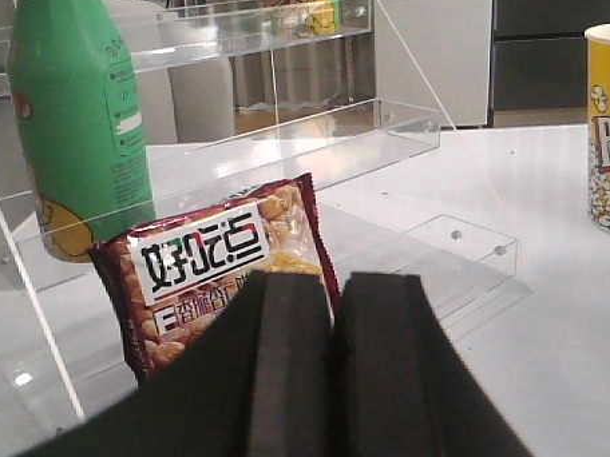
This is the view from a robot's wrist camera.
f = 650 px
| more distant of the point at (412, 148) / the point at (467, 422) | The point at (412, 148) |
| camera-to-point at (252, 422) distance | 79mm |
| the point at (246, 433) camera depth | 77mm |
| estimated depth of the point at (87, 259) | 385mm |
